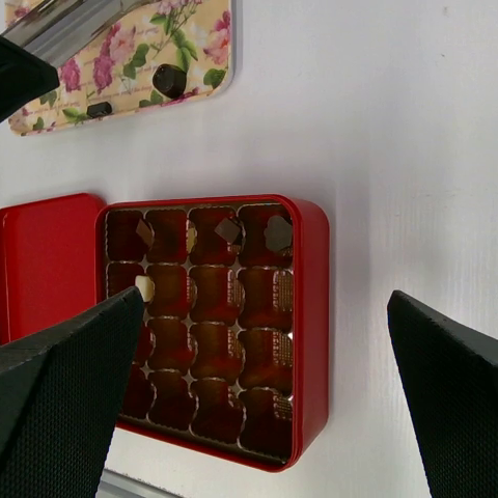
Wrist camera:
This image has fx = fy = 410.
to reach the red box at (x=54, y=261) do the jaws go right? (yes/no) no
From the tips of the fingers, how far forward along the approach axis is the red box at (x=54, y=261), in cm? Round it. around 19 cm
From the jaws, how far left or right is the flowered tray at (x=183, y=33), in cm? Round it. left by 8 cm
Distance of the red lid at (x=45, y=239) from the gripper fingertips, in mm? around 396 mm
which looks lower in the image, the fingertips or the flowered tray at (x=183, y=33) the fingertips
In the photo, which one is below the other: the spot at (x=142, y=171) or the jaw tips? the jaw tips
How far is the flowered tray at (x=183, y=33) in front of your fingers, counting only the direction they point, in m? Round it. around 0.29 m
